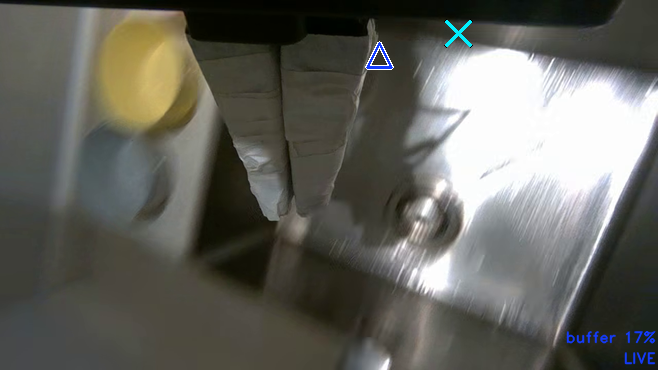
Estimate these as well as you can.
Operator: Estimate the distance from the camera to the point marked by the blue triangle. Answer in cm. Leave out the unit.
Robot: 52.2
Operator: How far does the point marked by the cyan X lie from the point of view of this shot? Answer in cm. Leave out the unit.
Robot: 48.2
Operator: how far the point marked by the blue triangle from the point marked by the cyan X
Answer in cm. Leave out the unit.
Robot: 11.9
